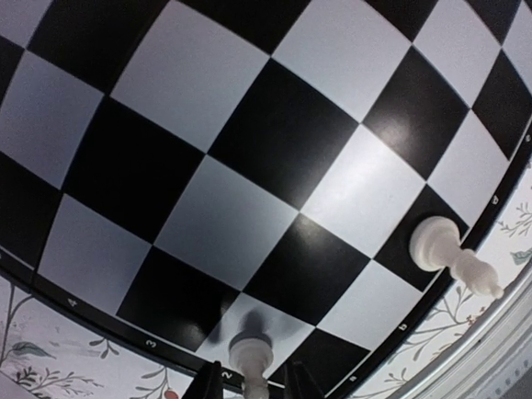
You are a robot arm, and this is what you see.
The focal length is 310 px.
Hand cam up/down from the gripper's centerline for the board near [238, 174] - up
